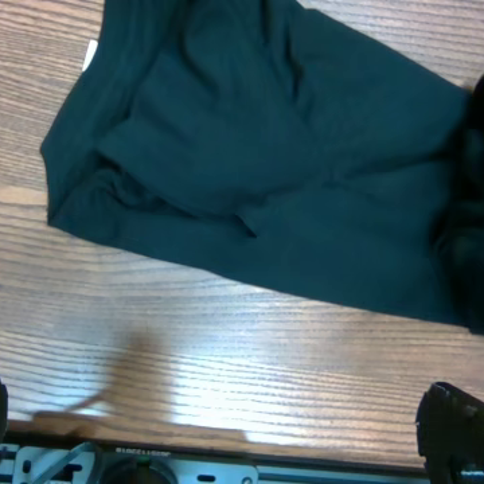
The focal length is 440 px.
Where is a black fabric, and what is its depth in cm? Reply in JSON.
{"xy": [269, 156], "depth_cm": 37.5}
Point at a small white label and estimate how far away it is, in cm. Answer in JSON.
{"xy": [93, 42], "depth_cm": 35.0}
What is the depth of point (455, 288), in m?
0.412
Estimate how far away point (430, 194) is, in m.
0.402
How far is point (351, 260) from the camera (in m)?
0.395
